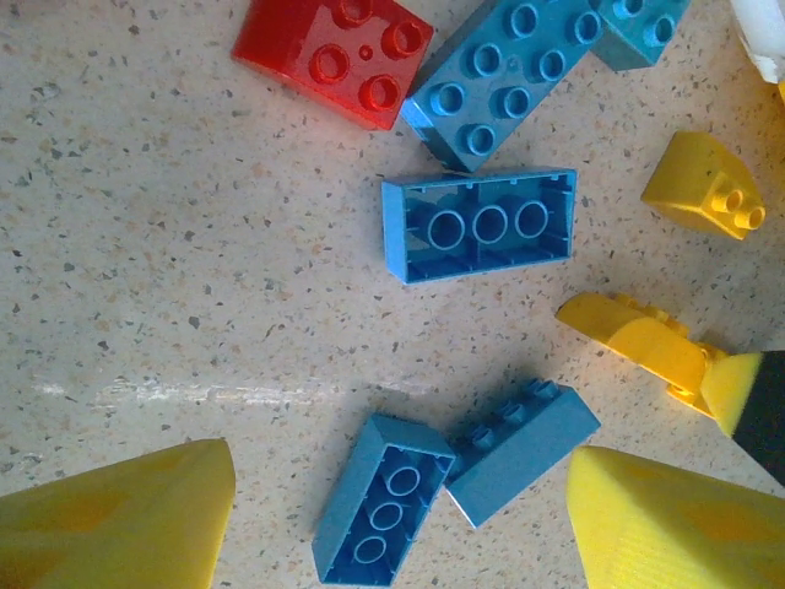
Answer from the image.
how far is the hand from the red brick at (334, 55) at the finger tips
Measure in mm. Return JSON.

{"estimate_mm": 106}

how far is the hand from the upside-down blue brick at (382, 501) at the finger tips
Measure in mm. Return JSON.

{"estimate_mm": 95}

